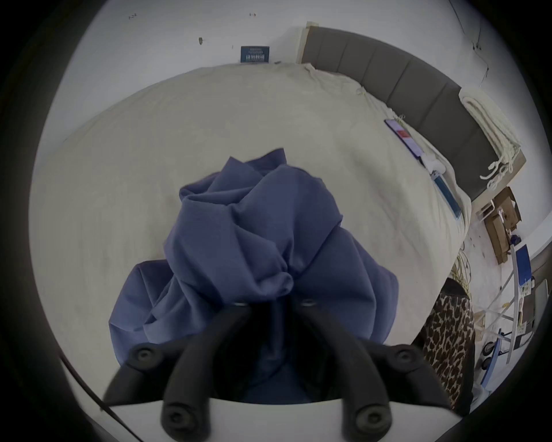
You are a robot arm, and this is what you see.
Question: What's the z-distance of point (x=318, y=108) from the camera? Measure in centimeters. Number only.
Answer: 32.7

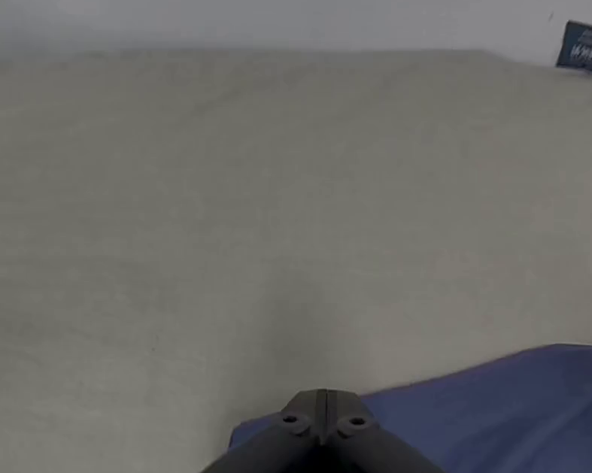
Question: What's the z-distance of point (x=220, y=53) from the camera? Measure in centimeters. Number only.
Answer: 77.7

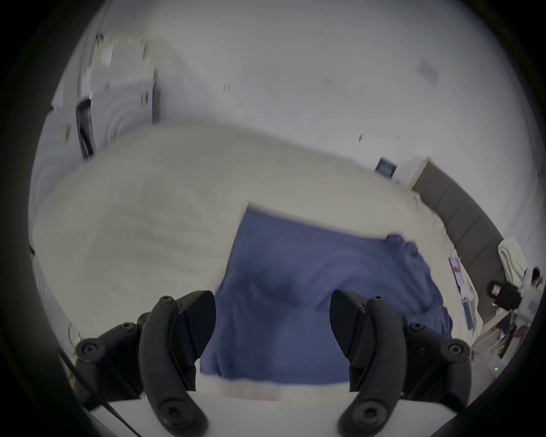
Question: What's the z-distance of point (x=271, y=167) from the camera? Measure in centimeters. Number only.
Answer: 58.5

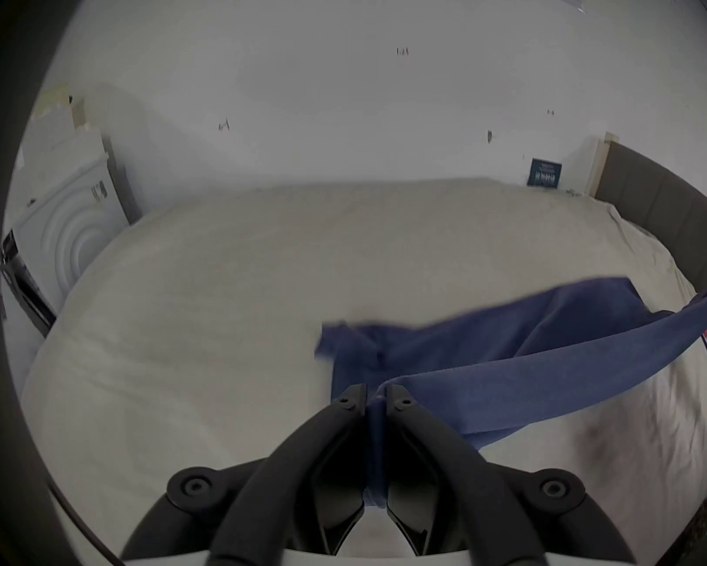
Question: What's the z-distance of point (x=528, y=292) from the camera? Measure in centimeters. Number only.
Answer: 35.7

